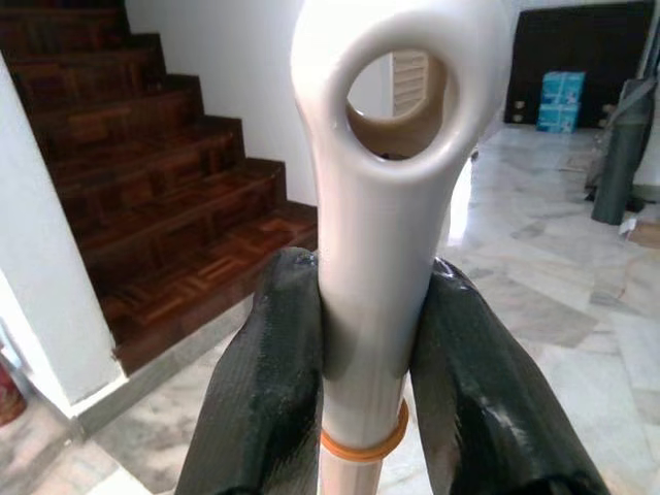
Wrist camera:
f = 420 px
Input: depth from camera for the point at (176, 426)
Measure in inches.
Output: That's 40.5 inches.
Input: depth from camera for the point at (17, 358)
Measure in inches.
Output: That's 42.9 inches.
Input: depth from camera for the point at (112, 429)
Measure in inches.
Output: That's 40.6 inches.
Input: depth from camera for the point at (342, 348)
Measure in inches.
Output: That's 3.2 inches.
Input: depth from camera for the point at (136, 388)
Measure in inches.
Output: That's 42.8 inches.
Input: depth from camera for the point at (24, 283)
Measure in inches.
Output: That's 32.9 inches.
